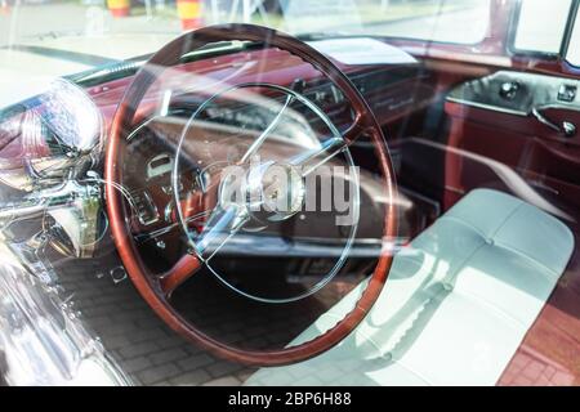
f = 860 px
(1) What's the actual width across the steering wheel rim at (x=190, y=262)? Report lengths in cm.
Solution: The steering wheel rim at (x=190, y=262): about 42.6 cm.
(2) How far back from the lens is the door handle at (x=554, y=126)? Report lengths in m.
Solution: Approximately 2.054 m.
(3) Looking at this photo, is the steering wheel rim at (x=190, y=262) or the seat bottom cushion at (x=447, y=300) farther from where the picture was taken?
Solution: The seat bottom cushion sits farther back.
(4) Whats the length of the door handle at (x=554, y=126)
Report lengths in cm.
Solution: Estimated 11.1 cm.
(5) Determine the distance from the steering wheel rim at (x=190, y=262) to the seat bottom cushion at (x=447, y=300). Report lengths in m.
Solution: Roughly 0.498 m in a straight line.
